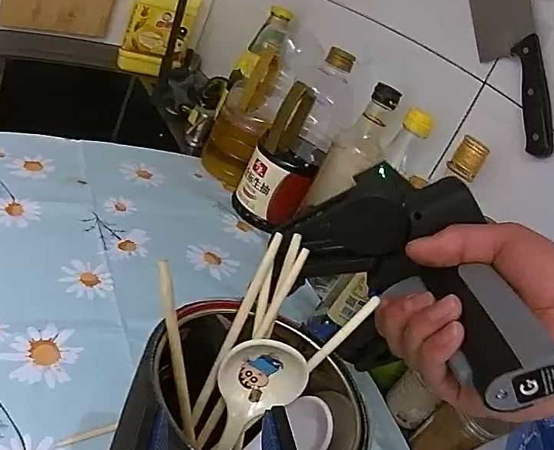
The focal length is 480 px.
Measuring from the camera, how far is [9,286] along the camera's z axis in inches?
14.89

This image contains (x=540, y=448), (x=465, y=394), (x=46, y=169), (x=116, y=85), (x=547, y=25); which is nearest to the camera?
(x=465, y=394)

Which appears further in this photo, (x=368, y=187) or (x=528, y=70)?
(x=528, y=70)

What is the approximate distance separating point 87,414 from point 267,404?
0.170 m

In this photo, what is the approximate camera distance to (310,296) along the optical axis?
56.4 centimetres

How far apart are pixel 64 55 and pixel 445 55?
2.654 ft

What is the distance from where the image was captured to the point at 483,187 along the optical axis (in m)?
0.470

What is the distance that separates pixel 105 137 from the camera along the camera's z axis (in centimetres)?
107.2

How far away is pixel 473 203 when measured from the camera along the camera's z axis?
0.824 feet

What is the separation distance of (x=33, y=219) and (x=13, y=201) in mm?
43

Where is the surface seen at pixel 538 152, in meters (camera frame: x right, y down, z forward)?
(0.251, -0.078, 0.405)

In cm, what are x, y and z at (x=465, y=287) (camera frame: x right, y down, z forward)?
(9.2, 2.7, 21.8)

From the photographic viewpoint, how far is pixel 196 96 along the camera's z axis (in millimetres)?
920

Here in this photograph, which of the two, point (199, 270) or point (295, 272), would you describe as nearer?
point (295, 272)

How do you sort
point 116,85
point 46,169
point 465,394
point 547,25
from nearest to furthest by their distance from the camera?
point 465,394, point 547,25, point 46,169, point 116,85

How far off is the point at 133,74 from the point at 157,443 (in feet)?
3.442

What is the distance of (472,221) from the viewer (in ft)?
0.829

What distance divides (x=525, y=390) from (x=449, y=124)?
406mm

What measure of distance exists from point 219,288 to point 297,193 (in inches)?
7.15

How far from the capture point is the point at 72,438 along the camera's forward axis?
288 millimetres

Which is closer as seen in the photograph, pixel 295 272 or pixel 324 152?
pixel 295 272

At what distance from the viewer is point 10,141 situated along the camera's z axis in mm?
582

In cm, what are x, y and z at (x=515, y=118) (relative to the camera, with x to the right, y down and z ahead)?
(24.6, -11.7, 44.2)
